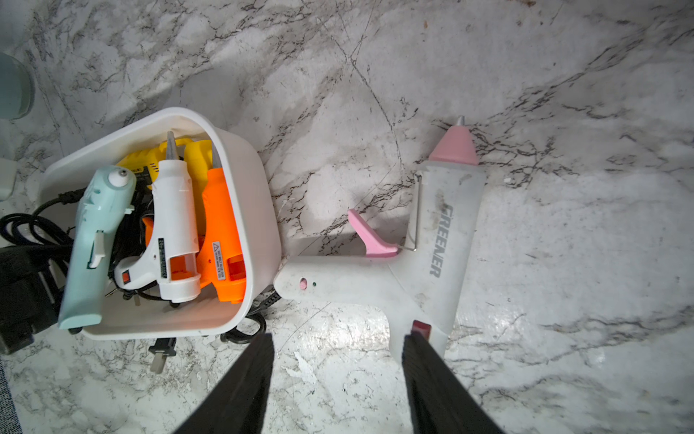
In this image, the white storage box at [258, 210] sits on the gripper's left.
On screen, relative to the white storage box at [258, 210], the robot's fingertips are lower.
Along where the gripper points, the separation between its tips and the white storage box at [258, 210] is 11.1 cm.
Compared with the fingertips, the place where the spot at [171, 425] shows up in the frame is lower.
